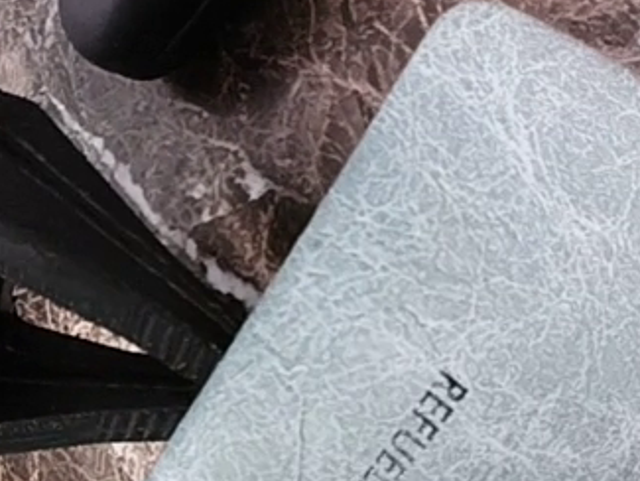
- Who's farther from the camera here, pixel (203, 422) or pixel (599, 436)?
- Pixel (203, 422), I'd say.
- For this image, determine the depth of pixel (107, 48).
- 17.3 cm.
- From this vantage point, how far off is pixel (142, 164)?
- 19.3 cm or so.
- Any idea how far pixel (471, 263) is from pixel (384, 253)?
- Somewhere around 1.3 cm.
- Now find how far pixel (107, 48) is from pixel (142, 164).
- 3.7 cm
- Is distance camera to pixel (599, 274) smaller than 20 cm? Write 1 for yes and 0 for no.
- 1
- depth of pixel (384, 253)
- Around 9.5 cm.
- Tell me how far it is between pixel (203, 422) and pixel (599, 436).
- 6.1 cm or so.
